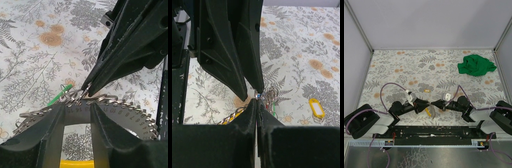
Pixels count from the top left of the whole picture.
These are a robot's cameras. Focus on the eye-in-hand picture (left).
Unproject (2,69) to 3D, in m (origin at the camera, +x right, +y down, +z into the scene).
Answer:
(-0.130, -0.023, 0.296)

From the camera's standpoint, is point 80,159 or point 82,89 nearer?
point 82,89

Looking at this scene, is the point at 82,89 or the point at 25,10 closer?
the point at 82,89

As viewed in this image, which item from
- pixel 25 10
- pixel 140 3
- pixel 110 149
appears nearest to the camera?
pixel 110 149

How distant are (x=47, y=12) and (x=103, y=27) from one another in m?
0.139

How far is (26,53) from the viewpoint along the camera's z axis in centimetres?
33.2

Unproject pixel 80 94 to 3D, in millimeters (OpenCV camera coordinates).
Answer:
(-3, 9, 153)

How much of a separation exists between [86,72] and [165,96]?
15.2 cm

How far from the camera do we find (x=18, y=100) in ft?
0.876

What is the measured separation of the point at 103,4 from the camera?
537 millimetres

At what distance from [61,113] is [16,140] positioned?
4.8 centimetres

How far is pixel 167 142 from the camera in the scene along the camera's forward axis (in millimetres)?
35

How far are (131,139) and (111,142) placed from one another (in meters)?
0.010

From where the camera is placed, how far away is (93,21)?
463mm

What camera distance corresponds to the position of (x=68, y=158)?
232 millimetres

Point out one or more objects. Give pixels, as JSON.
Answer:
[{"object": "green-tagged key", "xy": [57, 98]}, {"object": "coiled silvery keyring", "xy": [105, 100]}]

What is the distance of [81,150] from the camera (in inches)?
9.54

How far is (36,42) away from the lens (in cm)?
35.9
